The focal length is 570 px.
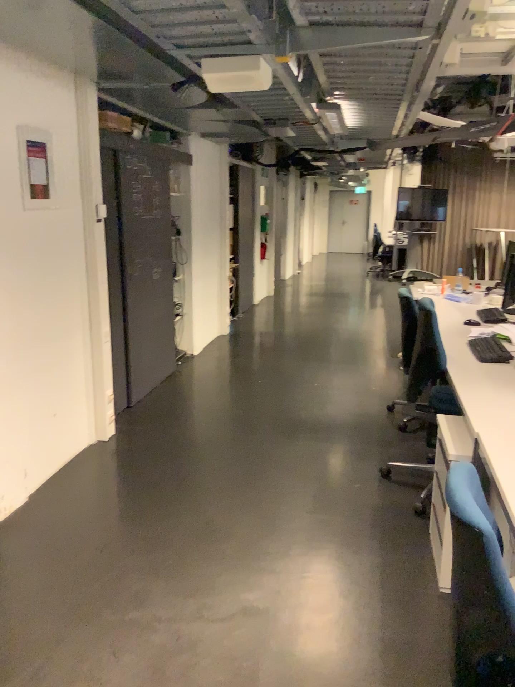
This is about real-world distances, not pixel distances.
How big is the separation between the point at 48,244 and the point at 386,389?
9.80ft

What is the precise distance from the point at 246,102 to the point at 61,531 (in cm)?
264

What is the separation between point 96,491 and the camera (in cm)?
309

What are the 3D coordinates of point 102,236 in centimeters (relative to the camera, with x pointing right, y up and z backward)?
(-95, 61, -351)

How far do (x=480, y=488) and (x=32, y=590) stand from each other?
5.95ft

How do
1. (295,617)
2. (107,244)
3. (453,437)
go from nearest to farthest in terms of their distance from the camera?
(295,617)
(453,437)
(107,244)

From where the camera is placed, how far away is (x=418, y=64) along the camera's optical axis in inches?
98.2

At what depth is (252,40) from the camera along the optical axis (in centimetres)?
214

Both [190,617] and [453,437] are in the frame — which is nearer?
[190,617]

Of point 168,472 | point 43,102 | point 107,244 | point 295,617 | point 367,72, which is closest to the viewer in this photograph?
point 295,617

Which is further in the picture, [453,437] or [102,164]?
[102,164]

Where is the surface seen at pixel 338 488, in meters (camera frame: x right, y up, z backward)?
(0.45, -0.84, -3.15)

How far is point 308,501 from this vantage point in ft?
9.87

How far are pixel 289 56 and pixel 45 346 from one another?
1.93m

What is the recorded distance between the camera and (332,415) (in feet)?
13.9

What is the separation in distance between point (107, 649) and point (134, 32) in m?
2.27

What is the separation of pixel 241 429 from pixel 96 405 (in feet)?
3.26

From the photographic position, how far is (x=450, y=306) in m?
4.59

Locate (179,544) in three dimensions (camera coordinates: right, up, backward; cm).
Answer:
(-35, -96, -261)

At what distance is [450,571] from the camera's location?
2.17 m

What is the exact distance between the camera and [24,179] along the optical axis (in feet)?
9.33

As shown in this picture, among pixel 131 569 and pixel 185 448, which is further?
pixel 185 448

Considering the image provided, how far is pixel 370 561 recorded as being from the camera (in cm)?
250
